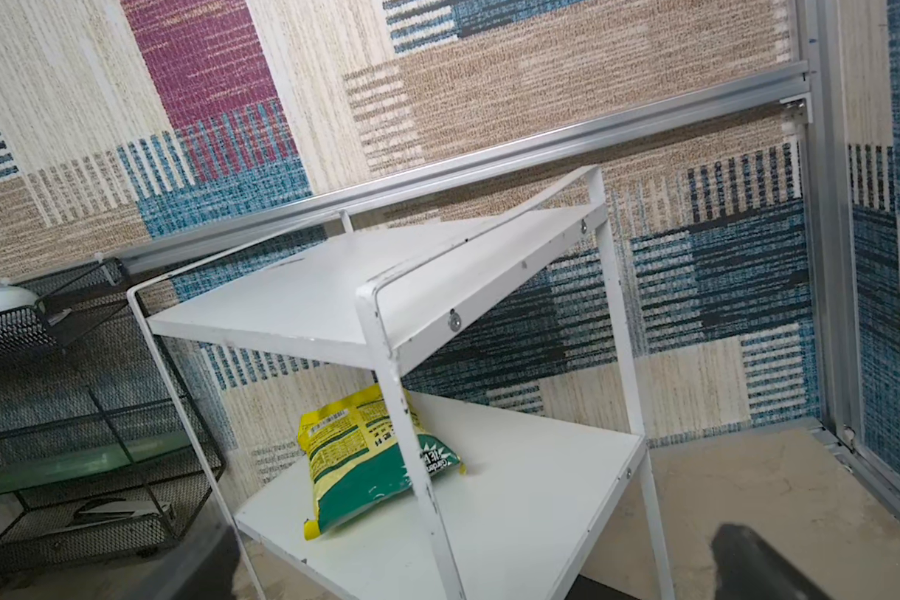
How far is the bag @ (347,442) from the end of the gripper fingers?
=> Distance is 14.5 in.
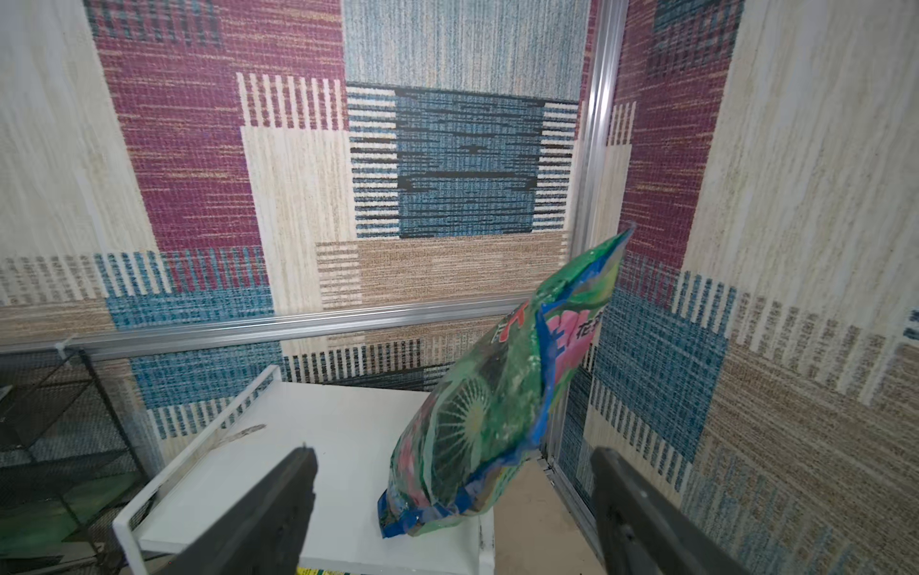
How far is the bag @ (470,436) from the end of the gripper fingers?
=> Distance is 3.0 in.
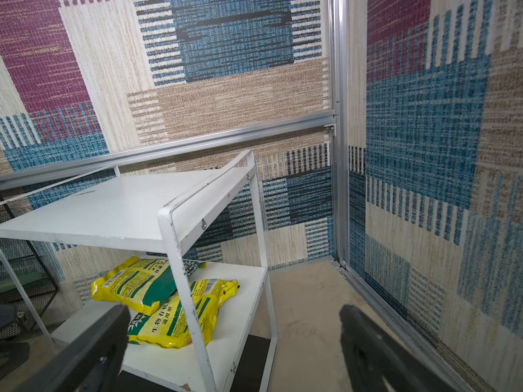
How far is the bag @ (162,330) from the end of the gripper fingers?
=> Distance is 9.7 in.
